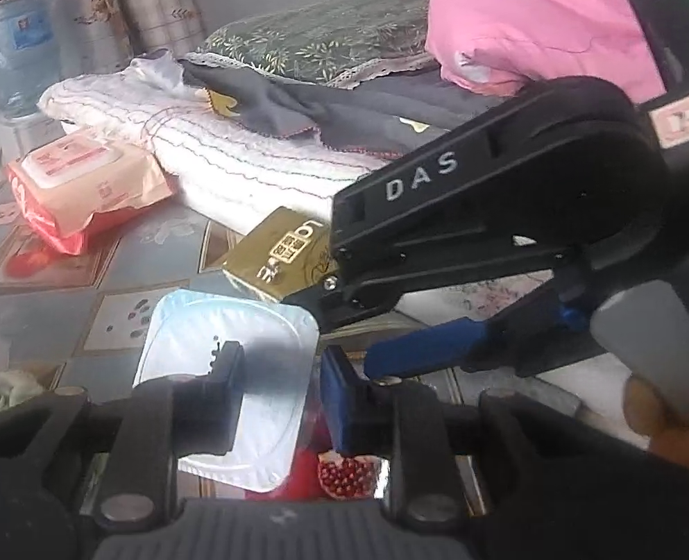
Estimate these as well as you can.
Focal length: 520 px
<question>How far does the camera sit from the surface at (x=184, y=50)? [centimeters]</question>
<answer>It's about 173.3 centimeters away.</answer>
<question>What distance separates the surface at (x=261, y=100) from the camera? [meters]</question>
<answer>The depth is 0.437 meters.</answer>
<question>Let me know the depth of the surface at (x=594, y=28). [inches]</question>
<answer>Approximately 20.3 inches.</answer>
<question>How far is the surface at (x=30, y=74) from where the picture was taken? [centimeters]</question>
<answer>Close to 132.9 centimeters.</answer>
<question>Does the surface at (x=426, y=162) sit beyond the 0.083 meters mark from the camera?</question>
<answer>yes</answer>
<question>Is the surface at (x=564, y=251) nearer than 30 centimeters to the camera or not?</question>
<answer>yes</answer>
